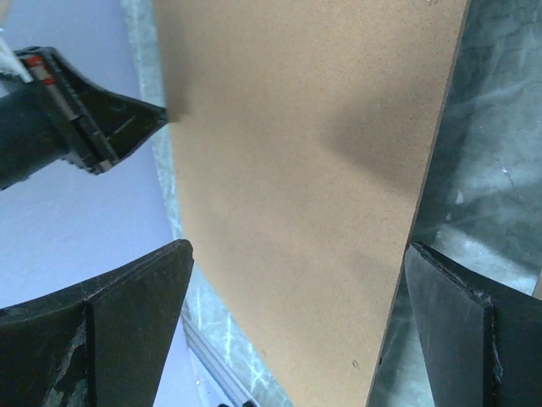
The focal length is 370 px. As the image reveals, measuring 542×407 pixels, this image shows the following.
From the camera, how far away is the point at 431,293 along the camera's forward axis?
11.0cm

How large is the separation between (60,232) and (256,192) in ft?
1.014

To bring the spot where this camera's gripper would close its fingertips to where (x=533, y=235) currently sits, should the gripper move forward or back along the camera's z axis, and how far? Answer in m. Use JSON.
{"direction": "back", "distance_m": 0.026}

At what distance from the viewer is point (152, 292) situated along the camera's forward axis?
4.59 inches

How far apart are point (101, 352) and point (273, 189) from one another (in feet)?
0.565

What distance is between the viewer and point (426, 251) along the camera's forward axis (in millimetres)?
120

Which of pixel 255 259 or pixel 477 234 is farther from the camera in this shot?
pixel 255 259

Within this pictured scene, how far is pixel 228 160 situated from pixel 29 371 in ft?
0.784

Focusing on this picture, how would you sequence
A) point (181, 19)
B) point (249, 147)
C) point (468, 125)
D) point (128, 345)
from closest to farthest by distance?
point (128, 345) → point (468, 125) → point (249, 147) → point (181, 19)

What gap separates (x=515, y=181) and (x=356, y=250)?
88 mm

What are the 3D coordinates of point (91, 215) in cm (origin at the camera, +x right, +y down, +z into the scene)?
(-21.9, 1.5, 47.7)

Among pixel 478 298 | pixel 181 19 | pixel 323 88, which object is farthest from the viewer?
pixel 181 19

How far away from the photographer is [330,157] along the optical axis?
7.52 inches

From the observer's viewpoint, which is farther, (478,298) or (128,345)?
(128,345)

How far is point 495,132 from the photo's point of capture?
12.4 centimetres

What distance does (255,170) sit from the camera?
0.267 meters

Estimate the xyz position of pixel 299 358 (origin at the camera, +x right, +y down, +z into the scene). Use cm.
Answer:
(2.3, 12.2, 29.0)

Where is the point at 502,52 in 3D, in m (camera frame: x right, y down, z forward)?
(0.078, -0.051, 0.115)

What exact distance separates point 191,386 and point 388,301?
1.931 feet

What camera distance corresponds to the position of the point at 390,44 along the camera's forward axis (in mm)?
140

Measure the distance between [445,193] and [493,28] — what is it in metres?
0.064

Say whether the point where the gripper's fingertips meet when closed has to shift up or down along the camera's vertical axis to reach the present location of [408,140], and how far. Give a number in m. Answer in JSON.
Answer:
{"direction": "up", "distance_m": 0.044}

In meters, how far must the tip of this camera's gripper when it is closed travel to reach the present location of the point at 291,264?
0.113

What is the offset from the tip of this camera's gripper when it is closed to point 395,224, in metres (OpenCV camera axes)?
(0.045, -0.009, 0.013)

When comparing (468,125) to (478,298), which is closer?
(478,298)

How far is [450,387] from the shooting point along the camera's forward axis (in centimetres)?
9.6

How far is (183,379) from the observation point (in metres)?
0.651
